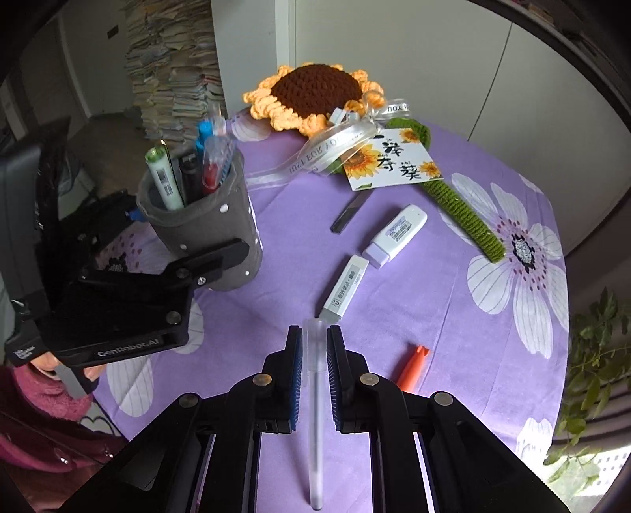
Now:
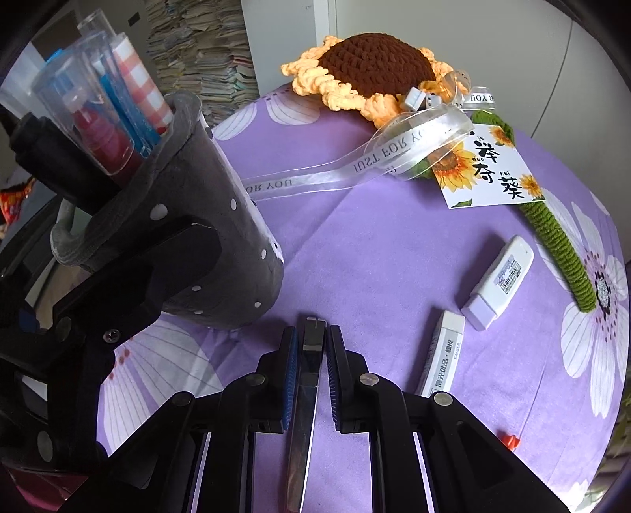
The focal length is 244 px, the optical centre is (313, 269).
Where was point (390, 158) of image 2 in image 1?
[312, 161]
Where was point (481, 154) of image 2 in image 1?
[387, 151]
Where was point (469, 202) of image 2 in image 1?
[369, 185]
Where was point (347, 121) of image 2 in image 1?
[289, 137]
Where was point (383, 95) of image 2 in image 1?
[316, 115]
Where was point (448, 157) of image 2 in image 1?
[356, 156]
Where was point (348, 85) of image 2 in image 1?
[290, 109]
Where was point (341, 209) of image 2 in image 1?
[279, 198]
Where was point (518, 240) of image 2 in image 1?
[411, 206]
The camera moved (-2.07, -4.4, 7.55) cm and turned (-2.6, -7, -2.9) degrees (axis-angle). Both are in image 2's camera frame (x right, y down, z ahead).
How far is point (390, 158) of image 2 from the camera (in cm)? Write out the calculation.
Same point in image 1: (312, 161)
Lens distortion: too large to triangulate
Estimated depth ≈ 15.1 cm
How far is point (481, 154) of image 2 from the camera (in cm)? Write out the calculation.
Same point in image 1: (387, 151)
Lens distortion: too large to triangulate
Estimated depth ≈ 14.9 cm
